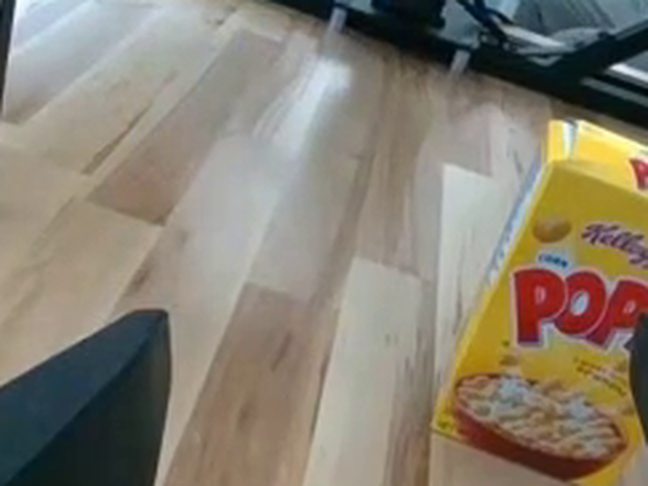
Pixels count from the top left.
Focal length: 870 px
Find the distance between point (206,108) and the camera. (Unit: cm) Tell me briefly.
Close to 51.9 cm.
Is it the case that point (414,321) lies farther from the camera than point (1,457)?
yes
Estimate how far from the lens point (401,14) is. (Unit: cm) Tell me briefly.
Looks like 72.2 cm.
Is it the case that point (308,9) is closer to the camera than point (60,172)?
no
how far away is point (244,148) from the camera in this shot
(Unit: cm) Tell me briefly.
Roughly 49.0 cm.
